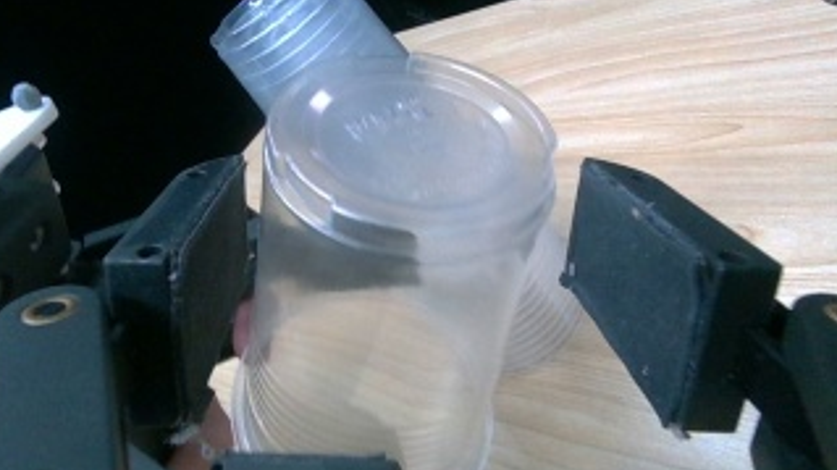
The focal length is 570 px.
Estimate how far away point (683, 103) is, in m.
0.30
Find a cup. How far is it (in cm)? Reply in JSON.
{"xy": [397, 137], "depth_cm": 9.9}
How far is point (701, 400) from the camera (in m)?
0.07
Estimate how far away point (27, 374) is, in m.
0.06
